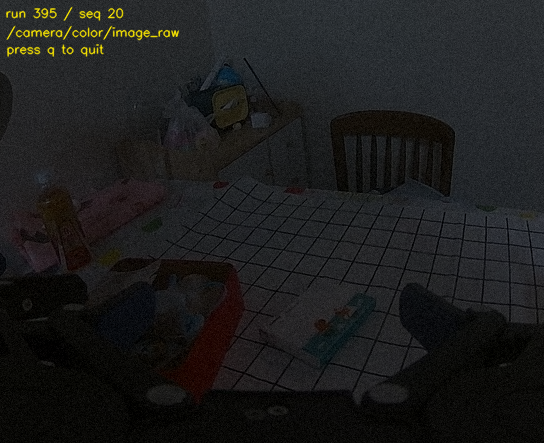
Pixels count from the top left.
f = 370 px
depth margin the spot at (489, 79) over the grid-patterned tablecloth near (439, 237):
48 cm
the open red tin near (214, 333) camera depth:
39 cm
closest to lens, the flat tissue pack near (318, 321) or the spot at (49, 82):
the flat tissue pack near (318, 321)
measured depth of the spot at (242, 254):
60 cm
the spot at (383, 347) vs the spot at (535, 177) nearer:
the spot at (383, 347)
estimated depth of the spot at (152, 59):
112 cm
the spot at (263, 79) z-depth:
139 cm
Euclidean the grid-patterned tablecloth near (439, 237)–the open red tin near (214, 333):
38 cm
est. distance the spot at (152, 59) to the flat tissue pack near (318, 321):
106 cm
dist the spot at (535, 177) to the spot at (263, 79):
110 cm
